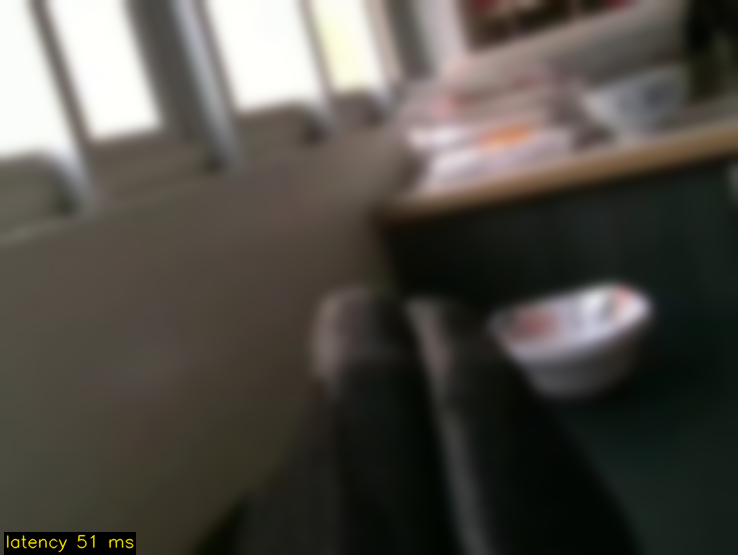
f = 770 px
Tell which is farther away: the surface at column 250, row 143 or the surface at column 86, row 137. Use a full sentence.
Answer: Of the two, the surface at column 250, row 143 and the surface at column 86, row 137, the farther is the surface at column 250, row 143.
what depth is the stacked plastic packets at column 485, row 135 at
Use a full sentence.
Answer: Looking through the camera, the stacked plastic packets at column 485, row 135 is about 90.4cm away.
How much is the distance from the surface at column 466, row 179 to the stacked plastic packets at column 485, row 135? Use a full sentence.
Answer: Measured in 3D, the distance from the surface at column 466, row 179 to the stacked plastic packets at column 485, row 135 is 7.1cm.
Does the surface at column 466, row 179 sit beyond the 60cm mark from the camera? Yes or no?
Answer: Yes.
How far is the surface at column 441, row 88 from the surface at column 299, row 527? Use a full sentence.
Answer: The Euclidean distance from the surface at column 441, row 88 to the surface at column 299, row 527 measures 91.4cm.
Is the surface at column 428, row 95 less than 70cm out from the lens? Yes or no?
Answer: No.
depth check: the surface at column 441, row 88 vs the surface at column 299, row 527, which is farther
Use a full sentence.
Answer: Seen from the camera, of the surface at column 441, row 88 and the surface at column 299, row 527 the further one is the surface at column 441, row 88.
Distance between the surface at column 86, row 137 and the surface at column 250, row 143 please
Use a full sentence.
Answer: The Euclidean distance from the surface at column 86, row 137 to the surface at column 250, row 143 measures 26.2cm.
